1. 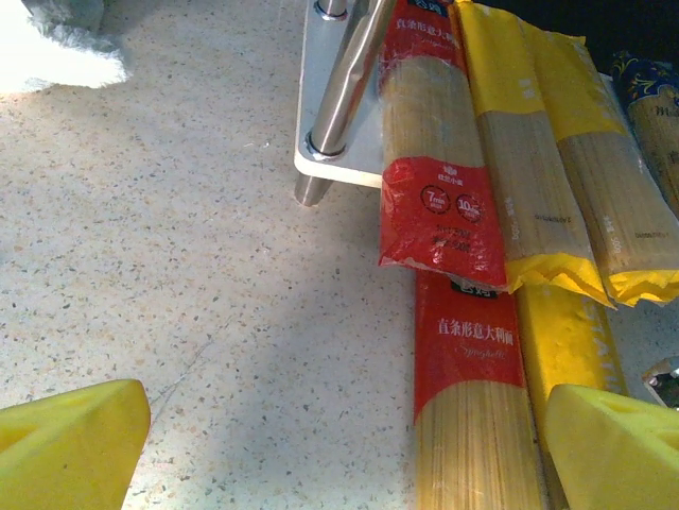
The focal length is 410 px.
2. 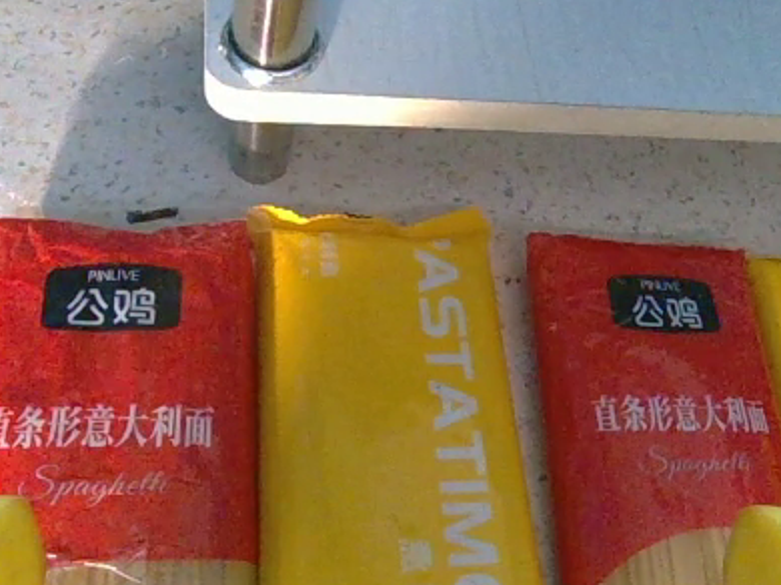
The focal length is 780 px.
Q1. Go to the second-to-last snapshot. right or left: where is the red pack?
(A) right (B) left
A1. (A) right

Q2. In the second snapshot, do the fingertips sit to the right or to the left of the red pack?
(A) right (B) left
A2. (A) right

